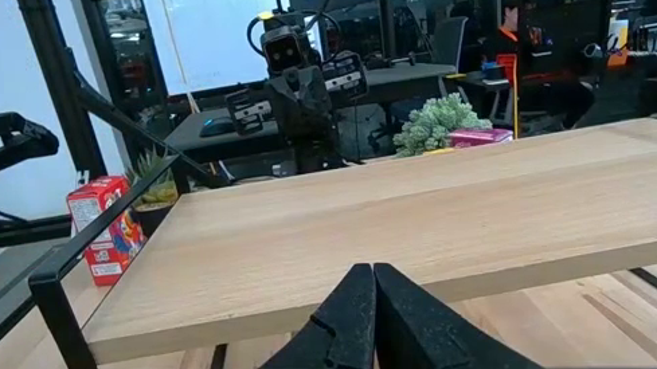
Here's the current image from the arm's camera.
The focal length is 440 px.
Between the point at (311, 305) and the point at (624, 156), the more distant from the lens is the point at (624, 156).
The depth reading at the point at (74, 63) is 695mm.
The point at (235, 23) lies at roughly 3098mm from the camera.
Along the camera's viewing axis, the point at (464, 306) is 391mm out.
